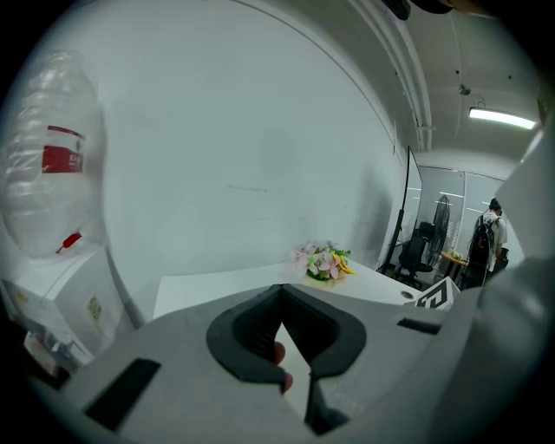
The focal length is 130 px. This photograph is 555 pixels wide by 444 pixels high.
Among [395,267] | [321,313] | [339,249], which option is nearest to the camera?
[321,313]

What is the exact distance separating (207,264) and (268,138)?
21.90 inches

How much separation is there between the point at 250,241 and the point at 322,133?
685mm

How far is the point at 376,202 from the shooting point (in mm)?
1302

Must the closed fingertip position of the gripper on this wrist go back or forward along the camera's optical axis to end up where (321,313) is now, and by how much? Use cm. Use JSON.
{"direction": "back", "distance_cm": 4.7}

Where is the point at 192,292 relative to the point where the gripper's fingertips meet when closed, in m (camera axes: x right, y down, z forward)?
(-0.253, 0.149, 0.194)

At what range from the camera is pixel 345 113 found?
716mm

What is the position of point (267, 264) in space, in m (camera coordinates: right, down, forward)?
(-0.058, 0.207, 0.611)

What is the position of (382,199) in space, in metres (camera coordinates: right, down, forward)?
(1.339, -0.277, 1.431)

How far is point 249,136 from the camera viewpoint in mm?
441

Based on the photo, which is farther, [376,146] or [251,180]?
[376,146]

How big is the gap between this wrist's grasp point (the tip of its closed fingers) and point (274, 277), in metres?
0.391

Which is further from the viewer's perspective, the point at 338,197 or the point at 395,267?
the point at 395,267

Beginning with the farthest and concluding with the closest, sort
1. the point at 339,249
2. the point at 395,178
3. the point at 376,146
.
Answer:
the point at 395,178 > the point at 376,146 > the point at 339,249

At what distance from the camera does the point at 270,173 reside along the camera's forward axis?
0.523 m

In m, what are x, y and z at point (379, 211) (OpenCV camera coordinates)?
(1.259, -0.127, 1.419)

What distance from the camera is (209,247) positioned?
17.68 inches

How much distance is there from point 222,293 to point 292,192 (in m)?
0.496

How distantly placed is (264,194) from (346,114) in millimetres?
869

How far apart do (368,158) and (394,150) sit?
126.7 cm

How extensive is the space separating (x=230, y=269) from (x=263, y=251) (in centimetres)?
16.3

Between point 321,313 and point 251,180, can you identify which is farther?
point 251,180

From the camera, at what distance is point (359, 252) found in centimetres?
127.9

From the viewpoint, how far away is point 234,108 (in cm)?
38.2

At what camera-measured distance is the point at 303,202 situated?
65.9 cm

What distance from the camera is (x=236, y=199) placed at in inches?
18.54

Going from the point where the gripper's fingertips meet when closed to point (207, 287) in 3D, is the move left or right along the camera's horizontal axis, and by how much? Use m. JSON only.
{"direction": "left", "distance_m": 0.225}
